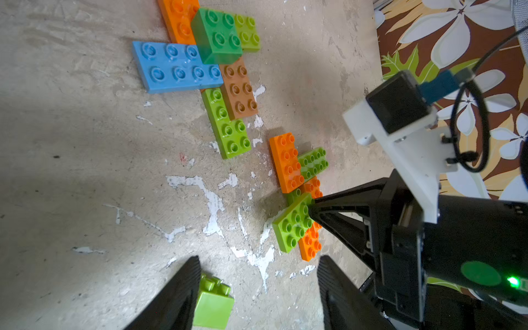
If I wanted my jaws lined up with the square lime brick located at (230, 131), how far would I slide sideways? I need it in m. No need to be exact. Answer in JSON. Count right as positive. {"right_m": -0.03}
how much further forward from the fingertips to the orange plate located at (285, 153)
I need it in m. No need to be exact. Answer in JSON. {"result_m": 0.13}
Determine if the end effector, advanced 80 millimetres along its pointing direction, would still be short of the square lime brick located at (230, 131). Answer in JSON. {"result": true}
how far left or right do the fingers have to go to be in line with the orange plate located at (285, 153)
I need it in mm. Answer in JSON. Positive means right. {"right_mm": 27}
